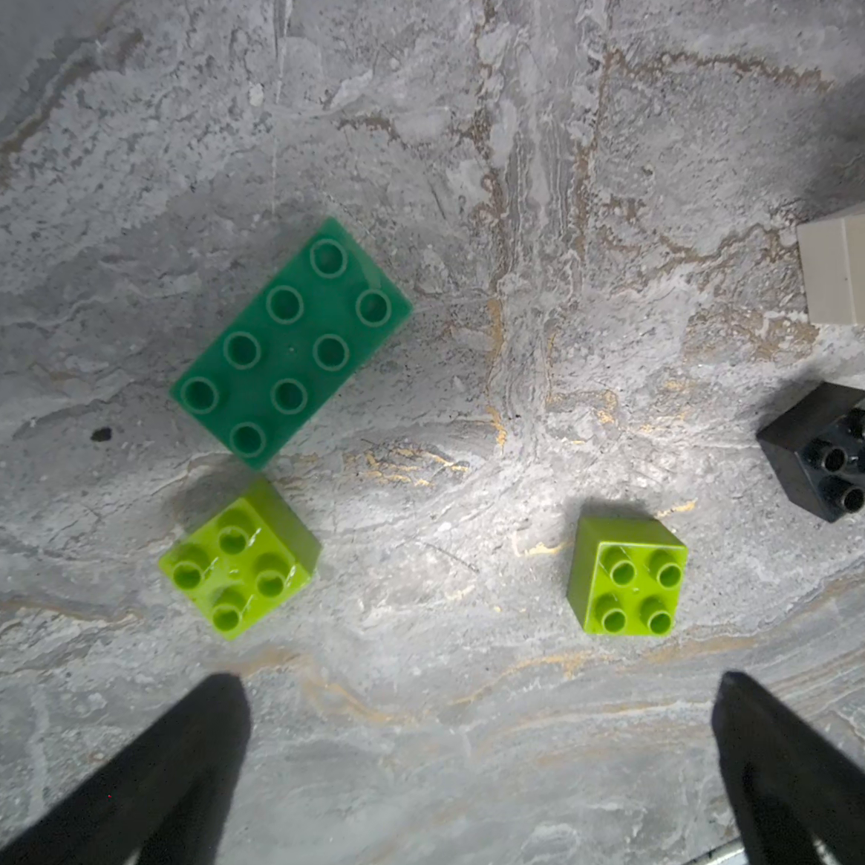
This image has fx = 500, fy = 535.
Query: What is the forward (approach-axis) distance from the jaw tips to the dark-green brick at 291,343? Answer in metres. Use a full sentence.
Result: For the fingertips to be even with the dark-green brick at 291,343, the arm must advance 0.069 metres.
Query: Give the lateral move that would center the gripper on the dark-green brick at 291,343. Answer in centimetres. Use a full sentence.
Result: Relative to the jaws, the side-to-side position of the dark-green brick at 291,343 is 5.2 centimetres left.
